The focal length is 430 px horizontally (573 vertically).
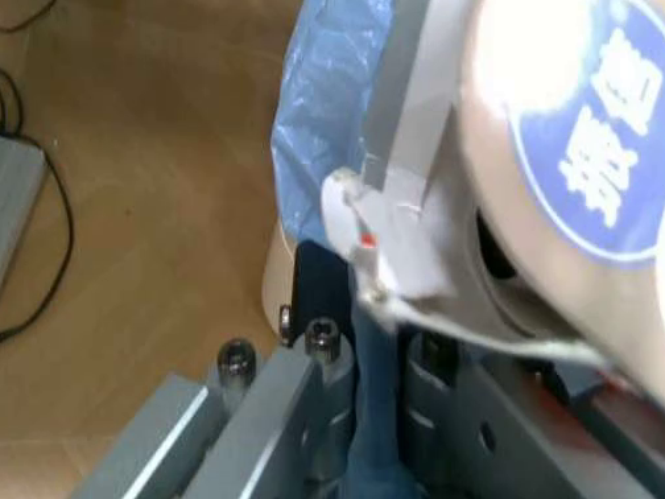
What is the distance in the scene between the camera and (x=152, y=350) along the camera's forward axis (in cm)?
80.9

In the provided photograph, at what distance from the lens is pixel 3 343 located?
2.368 feet

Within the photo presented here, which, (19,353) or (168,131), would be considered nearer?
(19,353)

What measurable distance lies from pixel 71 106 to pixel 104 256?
297mm

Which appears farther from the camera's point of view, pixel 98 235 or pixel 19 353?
pixel 98 235

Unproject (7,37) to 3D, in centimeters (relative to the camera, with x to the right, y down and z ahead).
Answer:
(-73.9, -36.1, 93.4)

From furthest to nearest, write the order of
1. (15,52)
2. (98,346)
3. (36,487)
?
(15,52), (98,346), (36,487)

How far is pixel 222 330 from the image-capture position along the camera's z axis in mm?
868

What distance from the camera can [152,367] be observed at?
0.80 metres

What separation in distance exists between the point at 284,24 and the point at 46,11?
0.63 meters

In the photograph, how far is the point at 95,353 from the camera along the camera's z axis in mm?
770

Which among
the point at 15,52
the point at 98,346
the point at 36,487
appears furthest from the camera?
the point at 15,52

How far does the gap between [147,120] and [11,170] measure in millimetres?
289

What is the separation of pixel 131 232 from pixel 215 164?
0.23 metres

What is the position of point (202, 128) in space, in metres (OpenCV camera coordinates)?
(-0.320, -0.223, 1.040)

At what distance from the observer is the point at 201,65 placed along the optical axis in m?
1.11

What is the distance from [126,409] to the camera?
75.1cm

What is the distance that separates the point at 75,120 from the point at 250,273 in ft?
1.51

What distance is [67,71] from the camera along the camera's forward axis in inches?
37.71

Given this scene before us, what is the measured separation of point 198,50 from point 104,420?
0.74 metres

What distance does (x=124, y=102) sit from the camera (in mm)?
985

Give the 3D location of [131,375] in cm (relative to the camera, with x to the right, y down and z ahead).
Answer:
(-36.8, 17.3, 77.9)

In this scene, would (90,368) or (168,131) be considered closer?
(90,368)
